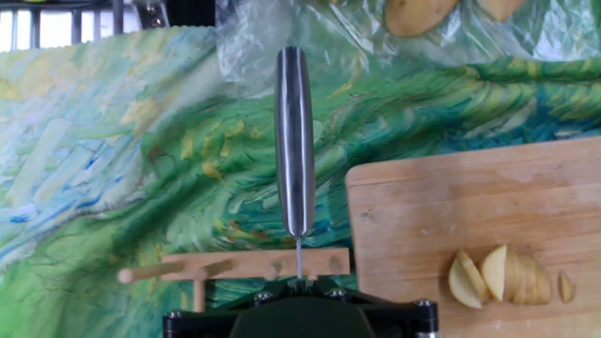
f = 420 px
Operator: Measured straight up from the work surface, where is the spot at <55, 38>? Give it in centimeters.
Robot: 0.0
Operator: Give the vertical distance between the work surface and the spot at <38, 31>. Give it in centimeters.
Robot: 0.0
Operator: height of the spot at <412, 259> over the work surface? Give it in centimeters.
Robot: 2.0
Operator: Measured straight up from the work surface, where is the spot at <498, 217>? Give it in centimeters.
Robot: 1.8
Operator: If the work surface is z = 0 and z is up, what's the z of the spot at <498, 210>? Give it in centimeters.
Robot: 1.7
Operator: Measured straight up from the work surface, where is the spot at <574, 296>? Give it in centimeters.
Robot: 1.5
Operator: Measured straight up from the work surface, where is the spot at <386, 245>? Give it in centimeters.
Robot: 1.8
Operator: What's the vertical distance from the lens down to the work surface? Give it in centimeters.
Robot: 37.3
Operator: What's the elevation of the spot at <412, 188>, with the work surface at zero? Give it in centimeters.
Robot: 1.5
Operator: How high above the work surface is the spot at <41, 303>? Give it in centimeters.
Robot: 2.7
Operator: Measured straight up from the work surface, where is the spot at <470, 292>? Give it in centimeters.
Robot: 2.5
